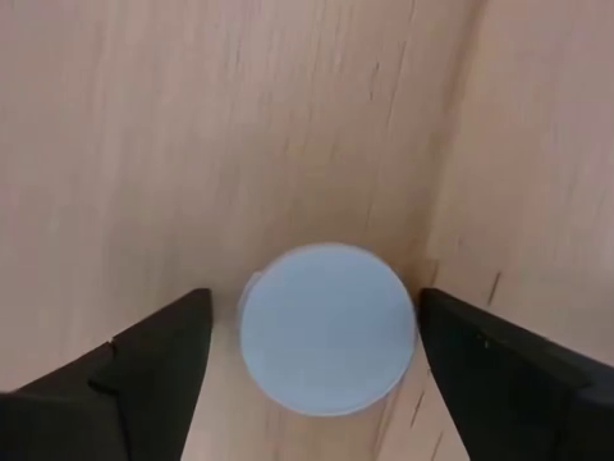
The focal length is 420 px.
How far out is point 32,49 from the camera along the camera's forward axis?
90mm

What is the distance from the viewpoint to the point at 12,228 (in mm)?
96

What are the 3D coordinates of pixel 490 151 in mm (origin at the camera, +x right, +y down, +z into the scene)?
(43, -18, 100)

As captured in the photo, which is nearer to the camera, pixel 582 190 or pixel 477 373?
pixel 477 373

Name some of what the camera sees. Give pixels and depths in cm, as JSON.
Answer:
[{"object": "white cap", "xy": [325, 328], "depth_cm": 9.0}]

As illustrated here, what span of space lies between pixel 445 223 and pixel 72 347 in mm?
100

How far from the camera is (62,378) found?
0.058 m

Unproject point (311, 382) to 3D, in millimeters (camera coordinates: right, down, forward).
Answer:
(1, 34, 91)

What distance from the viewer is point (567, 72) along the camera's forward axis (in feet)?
0.319

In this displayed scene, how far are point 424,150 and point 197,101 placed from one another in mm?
54

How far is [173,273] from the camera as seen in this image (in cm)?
10.1

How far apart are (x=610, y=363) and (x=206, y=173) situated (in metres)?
0.114

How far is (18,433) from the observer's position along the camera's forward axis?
0.037 m

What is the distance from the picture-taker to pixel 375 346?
92 mm

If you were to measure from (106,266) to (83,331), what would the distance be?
0.061ft

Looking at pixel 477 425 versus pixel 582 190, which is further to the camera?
pixel 582 190

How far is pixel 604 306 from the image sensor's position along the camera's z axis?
0.108 m
